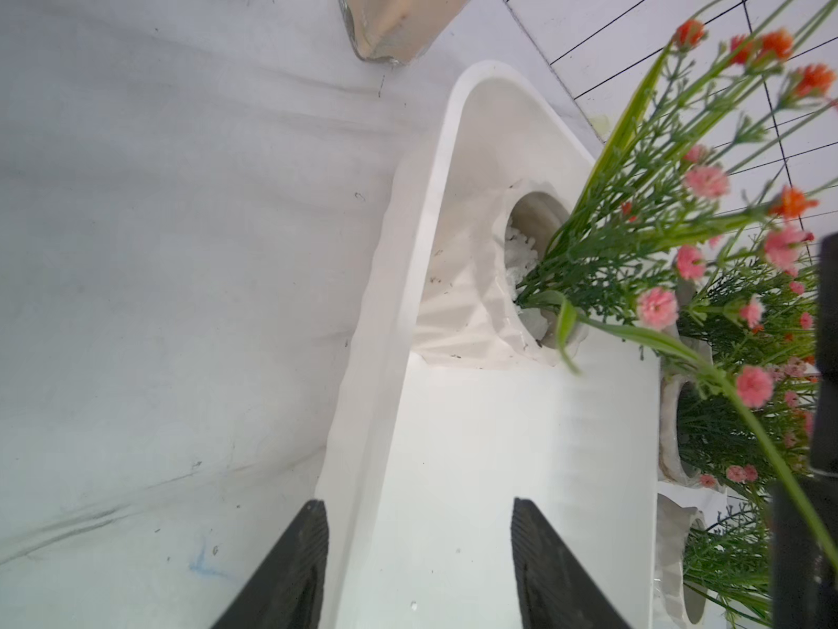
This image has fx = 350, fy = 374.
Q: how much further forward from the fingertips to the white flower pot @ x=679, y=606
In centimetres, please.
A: About 7.5 centimetres.
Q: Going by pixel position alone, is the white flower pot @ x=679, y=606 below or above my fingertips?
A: Below.
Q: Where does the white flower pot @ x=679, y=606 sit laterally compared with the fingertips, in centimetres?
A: 19.3 centimetres right.
